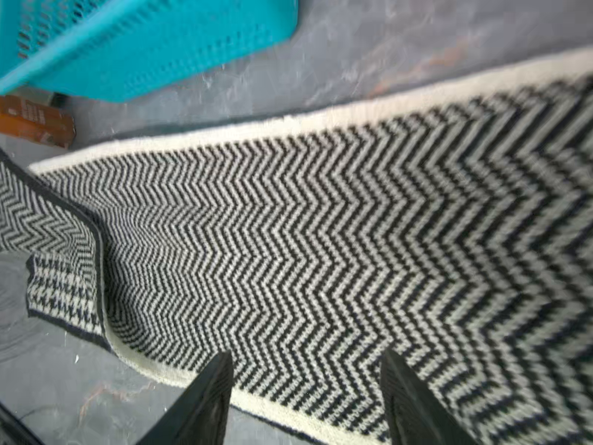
Camera-wise, the surface at (575,345) or the surface at (239,377), which is closer? Answer in a sentence.
Answer:
The surface at (575,345) and the surface at (239,377) differ in depth, and the closer of them is the surface at (575,345).
Ranking the surface at (470,316) and the surface at (145,67) by distance from the camera, which comes out farther? Answer in a sentence.
Answer:
Of the surface at (470,316) and the surface at (145,67), the more remote from the camera is the surface at (145,67).
dist the surface at (145,67) to the surface at (225,305)? Answer in a sentence.
Answer:
The surface at (225,305) lies at a distance from the surface at (145,67) of about 9.1 inches.
